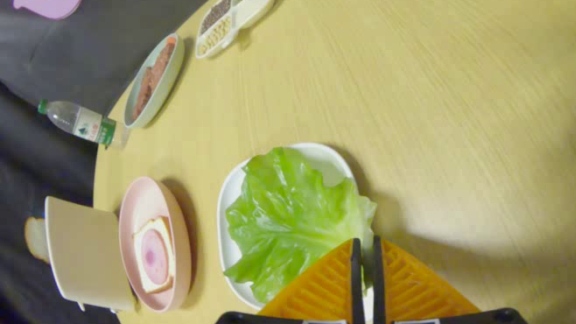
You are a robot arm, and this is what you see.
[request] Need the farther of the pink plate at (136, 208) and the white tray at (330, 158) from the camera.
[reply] The pink plate sits farther back.
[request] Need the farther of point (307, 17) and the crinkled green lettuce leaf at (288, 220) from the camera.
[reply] Point (307, 17) sits farther back.
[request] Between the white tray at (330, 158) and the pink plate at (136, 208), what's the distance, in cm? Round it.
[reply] My estimate is 34 cm.
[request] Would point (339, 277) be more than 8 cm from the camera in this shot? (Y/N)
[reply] Y
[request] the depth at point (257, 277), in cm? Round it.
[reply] It's about 19 cm away.
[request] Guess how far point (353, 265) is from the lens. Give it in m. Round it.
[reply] It's roughly 0.12 m from the lens.
